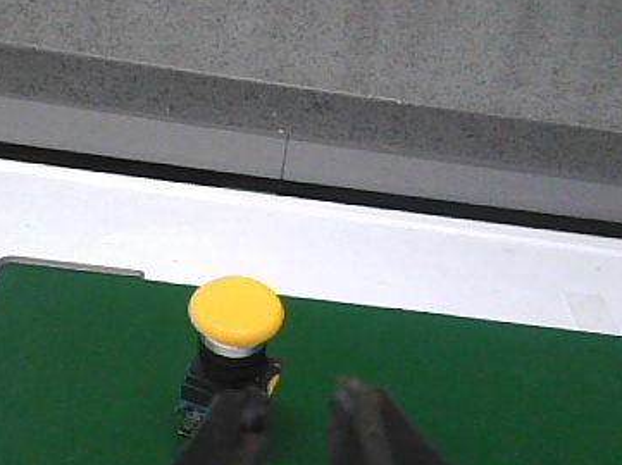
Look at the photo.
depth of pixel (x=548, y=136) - 616 millimeters
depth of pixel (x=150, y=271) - 564 millimeters
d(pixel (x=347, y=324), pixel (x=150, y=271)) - 173 millimeters
